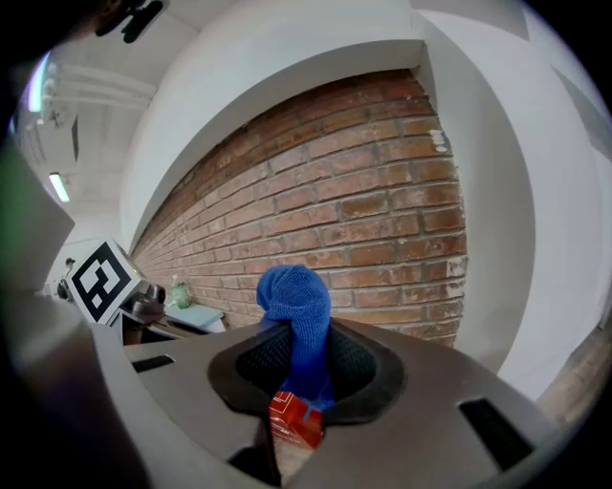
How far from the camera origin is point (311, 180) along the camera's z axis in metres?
0.365

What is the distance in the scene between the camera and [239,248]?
499 mm

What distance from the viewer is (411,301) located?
0.315m

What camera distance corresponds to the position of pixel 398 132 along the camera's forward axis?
26.5cm

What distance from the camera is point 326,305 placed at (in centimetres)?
9.6

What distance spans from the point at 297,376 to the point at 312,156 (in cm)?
43.0

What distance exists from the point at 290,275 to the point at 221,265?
0.586 m

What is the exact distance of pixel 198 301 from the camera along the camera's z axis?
2.368 feet

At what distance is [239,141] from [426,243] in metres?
0.654

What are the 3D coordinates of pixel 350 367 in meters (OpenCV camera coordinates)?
(0.025, 0.073, 0.070)

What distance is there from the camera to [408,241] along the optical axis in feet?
0.990

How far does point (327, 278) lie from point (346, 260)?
75 millimetres

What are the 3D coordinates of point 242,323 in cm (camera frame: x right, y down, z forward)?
(-30.0, 35.5, 58.0)

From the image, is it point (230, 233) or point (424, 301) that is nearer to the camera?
point (424, 301)

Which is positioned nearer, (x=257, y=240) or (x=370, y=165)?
(x=370, y=165)

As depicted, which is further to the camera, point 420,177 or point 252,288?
point 252,288

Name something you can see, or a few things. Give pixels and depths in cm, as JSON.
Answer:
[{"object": "blue cloth", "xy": [298, 307], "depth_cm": 9.3}]

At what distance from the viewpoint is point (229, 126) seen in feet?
1.145
